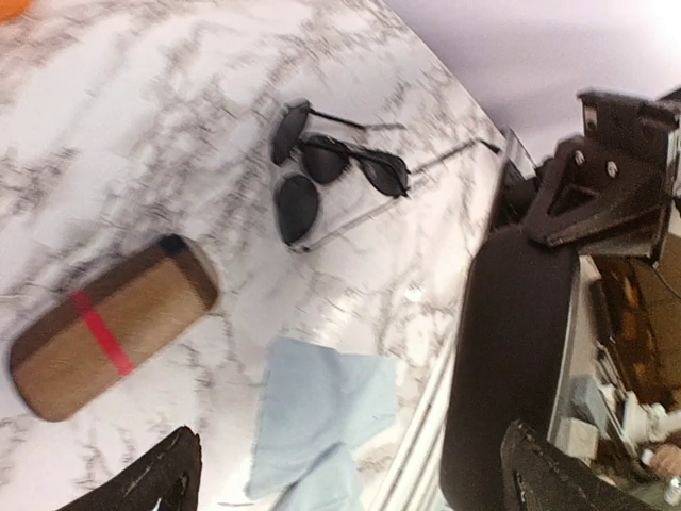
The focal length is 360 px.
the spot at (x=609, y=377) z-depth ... 27.4 in
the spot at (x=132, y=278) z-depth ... 7.6 in
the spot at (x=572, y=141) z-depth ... 6.5 in
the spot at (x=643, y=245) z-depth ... 5.7 in
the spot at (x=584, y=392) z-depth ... 21.6 in
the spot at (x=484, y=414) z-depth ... 5.9 in
